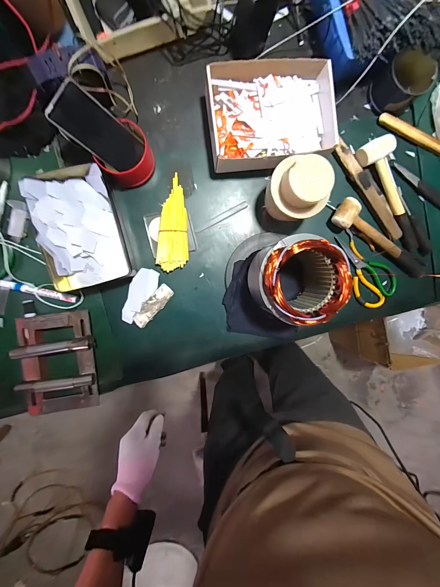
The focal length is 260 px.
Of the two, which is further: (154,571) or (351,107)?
(154,571)

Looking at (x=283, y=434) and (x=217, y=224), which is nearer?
(x=283, y=434)

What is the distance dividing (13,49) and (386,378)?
190.6 cm

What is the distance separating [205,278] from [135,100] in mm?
397

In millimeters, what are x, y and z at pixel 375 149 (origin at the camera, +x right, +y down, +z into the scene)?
(329, -307, 531)

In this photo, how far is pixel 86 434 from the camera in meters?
1.497

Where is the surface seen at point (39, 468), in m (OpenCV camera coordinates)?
(-0.939, 0.905, 1.425)

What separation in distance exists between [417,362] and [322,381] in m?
0.680

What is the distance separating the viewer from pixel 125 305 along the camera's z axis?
0.561 m

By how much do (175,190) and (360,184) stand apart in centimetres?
41.1

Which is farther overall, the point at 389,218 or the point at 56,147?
the point at 389,218

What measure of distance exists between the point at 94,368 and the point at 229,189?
1.536 feet

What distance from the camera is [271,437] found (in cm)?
40.8

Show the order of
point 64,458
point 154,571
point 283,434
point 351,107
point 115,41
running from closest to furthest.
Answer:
point 283,434 → point 115,41 → point 351,107 → point 154,571 → point 64,458

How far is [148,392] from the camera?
1315mm

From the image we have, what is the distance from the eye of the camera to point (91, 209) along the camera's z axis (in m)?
0.513

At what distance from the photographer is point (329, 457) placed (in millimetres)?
401

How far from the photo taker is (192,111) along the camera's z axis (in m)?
0.541

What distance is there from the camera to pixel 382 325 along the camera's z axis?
0.970 meters

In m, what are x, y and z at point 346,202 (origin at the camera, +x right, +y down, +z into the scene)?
(0.271, -0.194, 0.541)

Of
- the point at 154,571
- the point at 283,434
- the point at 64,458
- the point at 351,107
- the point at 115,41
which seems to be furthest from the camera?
the point at 64,458

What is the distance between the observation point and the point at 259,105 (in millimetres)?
511

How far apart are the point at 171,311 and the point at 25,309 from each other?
0.954 ft
